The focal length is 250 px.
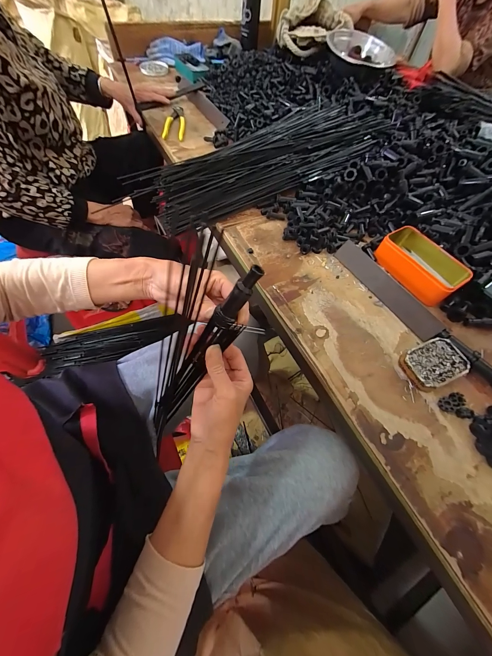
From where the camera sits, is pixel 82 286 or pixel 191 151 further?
pixel 191 151

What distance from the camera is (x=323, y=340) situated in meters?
0.392

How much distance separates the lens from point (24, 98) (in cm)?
54.3

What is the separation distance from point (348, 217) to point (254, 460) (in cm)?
49.1

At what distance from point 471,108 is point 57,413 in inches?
48.01

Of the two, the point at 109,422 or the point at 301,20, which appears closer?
the point at 109,422

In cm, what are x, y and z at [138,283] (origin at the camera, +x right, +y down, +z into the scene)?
(-14.0, -5.8, 32.9)

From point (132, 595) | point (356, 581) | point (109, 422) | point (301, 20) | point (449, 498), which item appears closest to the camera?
point (132, 595)

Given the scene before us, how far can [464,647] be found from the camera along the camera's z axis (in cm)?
51.2

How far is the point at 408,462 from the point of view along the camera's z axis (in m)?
0.312

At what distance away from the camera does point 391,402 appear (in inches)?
13.83

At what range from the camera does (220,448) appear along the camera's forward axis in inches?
10.97

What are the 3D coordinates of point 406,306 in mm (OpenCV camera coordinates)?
(269, -36, 421)

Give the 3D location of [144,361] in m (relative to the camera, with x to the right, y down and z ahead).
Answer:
(-0.183, 0.060, 0.454)

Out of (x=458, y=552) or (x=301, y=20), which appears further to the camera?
(x=301, y=20)

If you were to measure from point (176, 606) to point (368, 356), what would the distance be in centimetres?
37.2

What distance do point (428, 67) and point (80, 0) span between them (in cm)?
173.0

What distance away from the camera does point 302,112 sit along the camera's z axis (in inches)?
26.37

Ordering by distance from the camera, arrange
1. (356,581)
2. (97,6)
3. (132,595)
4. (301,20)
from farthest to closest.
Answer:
(97,6), (301,20), (356,581), (132,595)

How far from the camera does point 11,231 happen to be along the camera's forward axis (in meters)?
0.680

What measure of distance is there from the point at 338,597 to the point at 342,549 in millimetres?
396

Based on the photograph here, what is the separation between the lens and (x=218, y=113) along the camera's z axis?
68.1 cm

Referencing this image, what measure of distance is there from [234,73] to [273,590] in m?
1.318
